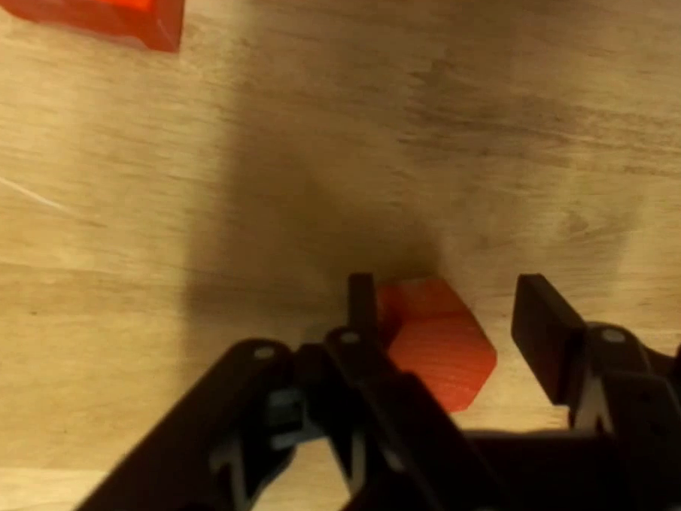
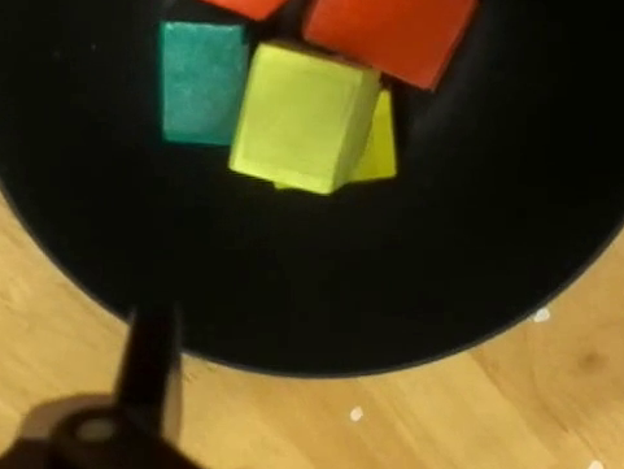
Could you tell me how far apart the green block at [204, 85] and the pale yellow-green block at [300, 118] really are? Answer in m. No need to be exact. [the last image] 0.03 m
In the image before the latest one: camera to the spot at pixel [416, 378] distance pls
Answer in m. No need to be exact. Approximately 0.10 m.
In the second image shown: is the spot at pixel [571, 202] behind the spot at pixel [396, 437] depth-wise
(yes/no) no
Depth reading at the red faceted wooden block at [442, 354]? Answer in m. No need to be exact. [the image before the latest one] About 0.15 m.
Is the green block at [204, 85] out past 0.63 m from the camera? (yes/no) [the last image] no
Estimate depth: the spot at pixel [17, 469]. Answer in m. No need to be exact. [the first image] Its depth is about 0.19 m.
